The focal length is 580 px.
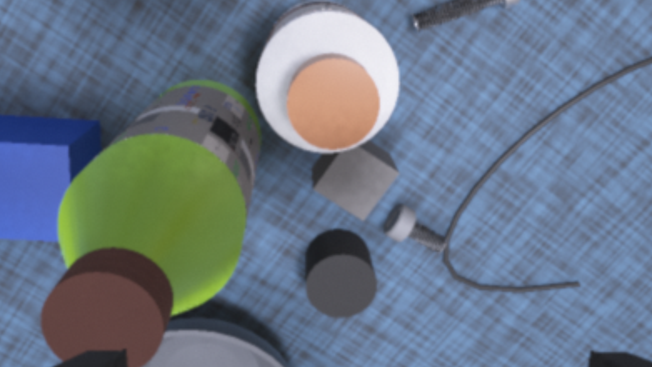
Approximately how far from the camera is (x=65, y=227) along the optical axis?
177mm

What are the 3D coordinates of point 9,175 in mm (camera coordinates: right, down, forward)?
(-141, -3, 257)

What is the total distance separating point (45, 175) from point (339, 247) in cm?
14.4

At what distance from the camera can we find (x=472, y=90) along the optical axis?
0.985 feet

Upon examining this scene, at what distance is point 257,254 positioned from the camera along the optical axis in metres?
0.327

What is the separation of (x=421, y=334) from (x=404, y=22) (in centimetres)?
18.2

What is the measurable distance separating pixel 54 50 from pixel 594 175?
29.0 centimetres

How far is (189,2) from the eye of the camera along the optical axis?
27.7cm

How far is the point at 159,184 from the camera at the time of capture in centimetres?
17.4

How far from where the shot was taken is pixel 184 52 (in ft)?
0.936

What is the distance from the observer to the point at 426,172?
31.5cm

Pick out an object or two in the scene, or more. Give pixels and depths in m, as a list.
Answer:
- bolt (406, 226): 0.305 m
- cap (339, 274): 0.299 m
- block (354, 177): 0.282 m
- bottle (329, 80): 0.183 m

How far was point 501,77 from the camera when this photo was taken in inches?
11.75

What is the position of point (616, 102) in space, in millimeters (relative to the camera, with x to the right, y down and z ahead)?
(152, -43, 306)
